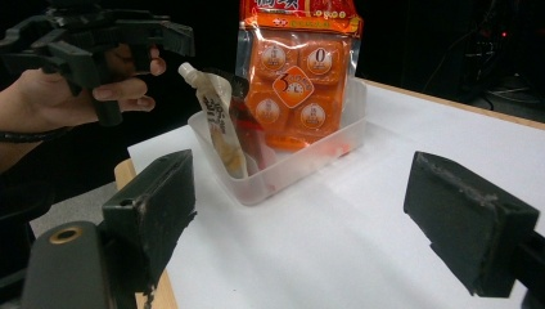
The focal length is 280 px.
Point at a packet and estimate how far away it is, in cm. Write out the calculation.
Location: (212, 86)
Edge pixels: (202, 73), (248, 171)
Apparent span = √((248 - 202)² + (171 - 73)²) = 108 px
Real span ≈ 12.7 cm
Depth = focal length × real span / apparent span = 280 × 12.7 / 108 = 32.9 cm
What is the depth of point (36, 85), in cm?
26.6
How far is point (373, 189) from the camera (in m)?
0.344
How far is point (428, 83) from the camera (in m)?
1.502
